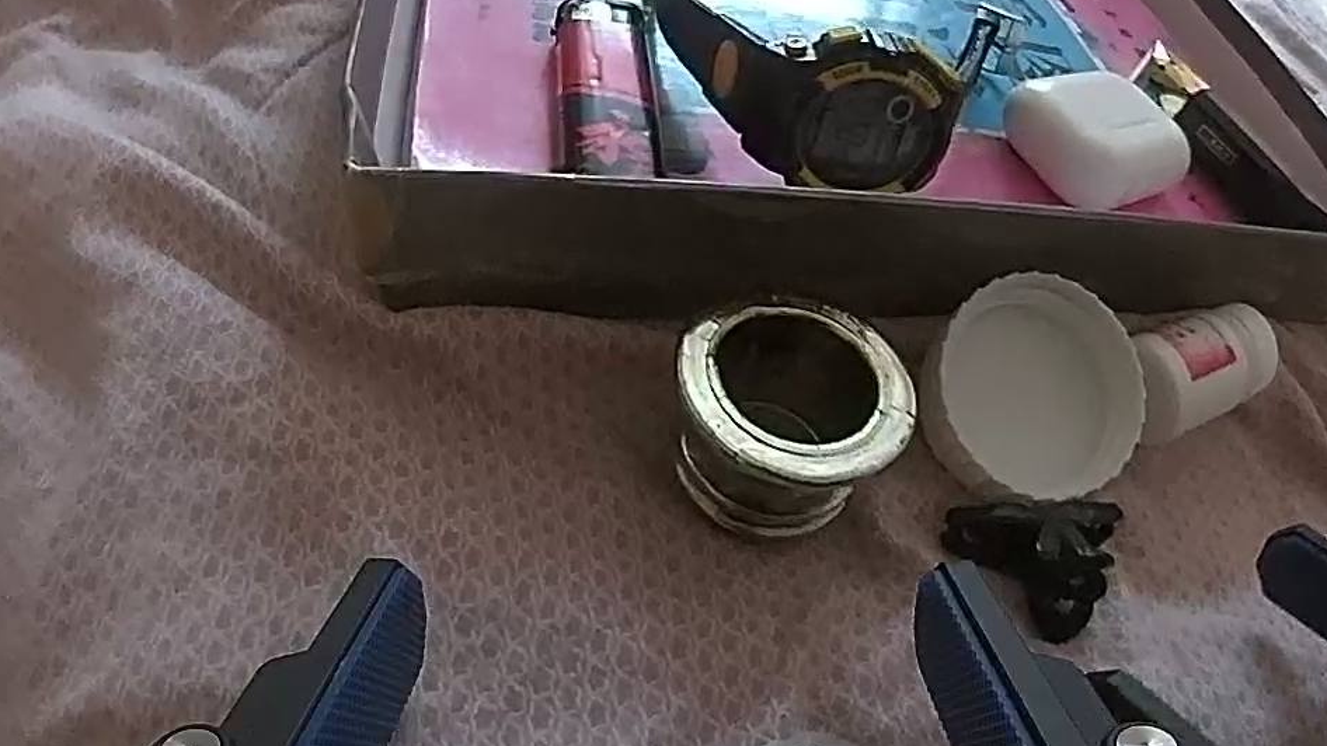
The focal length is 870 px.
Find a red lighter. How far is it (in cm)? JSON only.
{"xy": [602, 58], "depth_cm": 19.7}
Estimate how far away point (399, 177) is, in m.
0.139
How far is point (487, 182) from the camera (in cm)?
14.3
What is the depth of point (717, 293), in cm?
17.2
